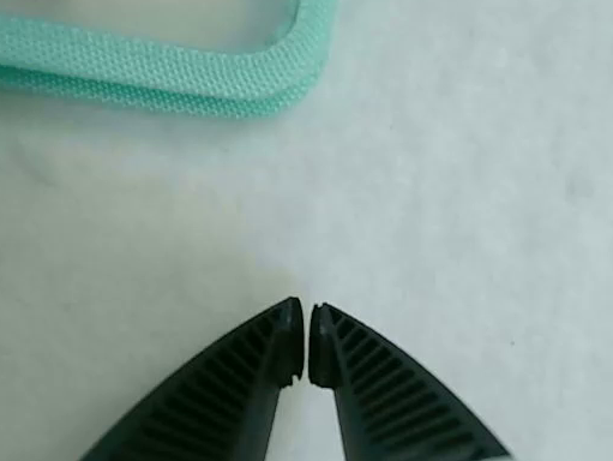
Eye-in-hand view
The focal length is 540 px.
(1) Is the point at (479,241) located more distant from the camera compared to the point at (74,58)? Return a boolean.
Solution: True
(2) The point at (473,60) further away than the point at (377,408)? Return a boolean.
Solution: True
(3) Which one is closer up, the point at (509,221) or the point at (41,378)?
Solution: The point at (41,378)
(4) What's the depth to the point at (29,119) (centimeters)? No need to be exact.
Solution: Approx. 16 centimeters
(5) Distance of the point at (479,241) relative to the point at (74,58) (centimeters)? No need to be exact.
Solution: Approx. 13 centimeters
